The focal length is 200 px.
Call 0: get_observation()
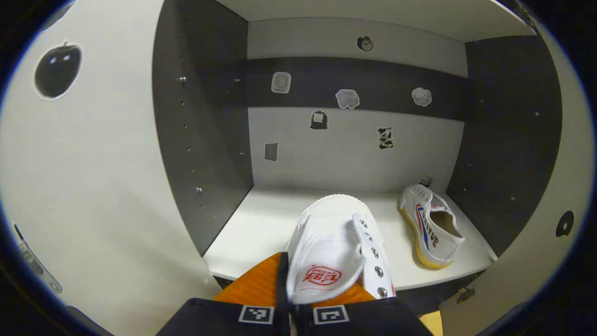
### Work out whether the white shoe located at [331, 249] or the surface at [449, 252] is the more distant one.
The surface at [449, 252].

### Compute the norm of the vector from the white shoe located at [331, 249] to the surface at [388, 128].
32.5 cm.

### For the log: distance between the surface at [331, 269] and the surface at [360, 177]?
34.0 cm.

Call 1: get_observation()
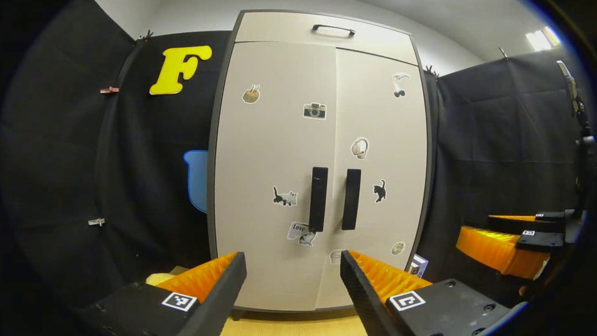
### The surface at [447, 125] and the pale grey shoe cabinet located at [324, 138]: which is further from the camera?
The surface at [447, 125].

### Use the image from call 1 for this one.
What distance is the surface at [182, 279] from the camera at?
9.1 cm.

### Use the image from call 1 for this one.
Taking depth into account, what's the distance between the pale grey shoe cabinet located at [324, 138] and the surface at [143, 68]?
105.0 cm.

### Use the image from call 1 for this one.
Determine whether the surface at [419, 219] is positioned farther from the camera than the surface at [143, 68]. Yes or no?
No.

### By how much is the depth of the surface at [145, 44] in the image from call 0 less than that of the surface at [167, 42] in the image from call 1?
62.7 cm.

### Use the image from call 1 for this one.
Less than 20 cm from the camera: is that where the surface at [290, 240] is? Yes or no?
No.

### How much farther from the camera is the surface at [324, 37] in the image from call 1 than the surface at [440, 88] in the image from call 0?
10.6 cm.

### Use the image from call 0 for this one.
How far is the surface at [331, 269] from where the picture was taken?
11.0 cm.

